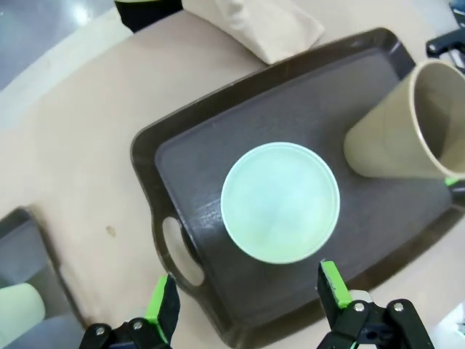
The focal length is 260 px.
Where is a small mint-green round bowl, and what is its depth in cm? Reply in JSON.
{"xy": [257, 199], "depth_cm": 25.6}
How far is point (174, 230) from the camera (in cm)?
29.2
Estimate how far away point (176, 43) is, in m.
0.313
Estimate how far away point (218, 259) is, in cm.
29.8
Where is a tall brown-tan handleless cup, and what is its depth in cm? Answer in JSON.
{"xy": [396, 152], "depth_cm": 18.7}
